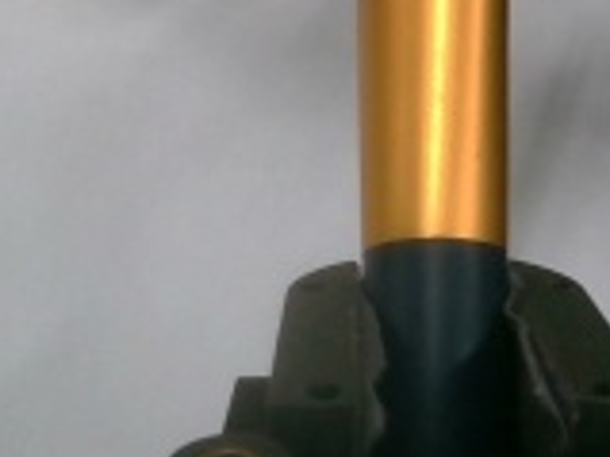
I want to know how far the brush at (431, 67) is from the camera.
Answer:
8.6 cm
I want to know how far pixel (427, 74) is from the camera.
Answer:
8.6 cm
I want to know how far pixel (596, 55) is from the camera.
Answer:
34.4 cm
